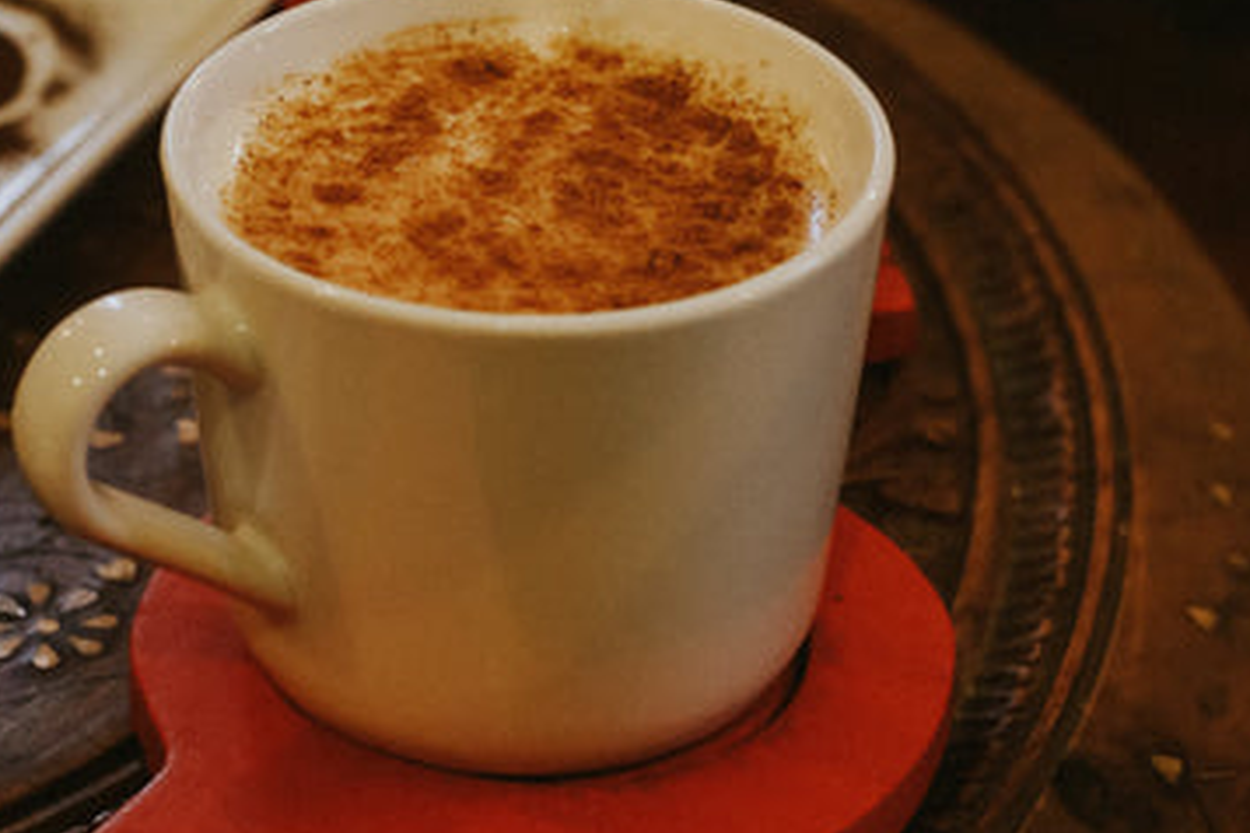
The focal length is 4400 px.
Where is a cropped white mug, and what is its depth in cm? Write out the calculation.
Pixel: (495, 428)
Edge pixels: (19, 435), (852, 414)
Span in the image = sqrt((852 - 19)^2 + (435 - 414)^2) = 833 px
True span: about 10.7 cm
Depth = focal length * true span / span in the image = 4400 * 10.7 / 833 = 56.5 cm
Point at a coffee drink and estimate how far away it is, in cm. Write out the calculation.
Pixel: (526, 173)
Edge pixels: (232, 173), (828, 180)
Span in the image = sqrt((828 - 232)^2 + (180 - 173)^2) = 596 px
True span: about 8.1 cm
Depth = focal length * true span / span in the image = 4400 * 8.1 / 596 = 59.8 cm
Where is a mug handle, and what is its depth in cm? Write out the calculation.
Pixel: (78, 414)
Edge pixels: (78, 313), (267, 610)
Span in the image = sqrt((267 - 78)^2 + (610 - 313)^2) = 352 px
True span: about 4.5 cm
Depth = focal length * true span / span in the image = 4400 * 4.5 / 352 = 56.2 cm
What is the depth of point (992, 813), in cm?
59.6
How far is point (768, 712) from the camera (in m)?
0.601
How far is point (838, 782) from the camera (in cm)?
58.5
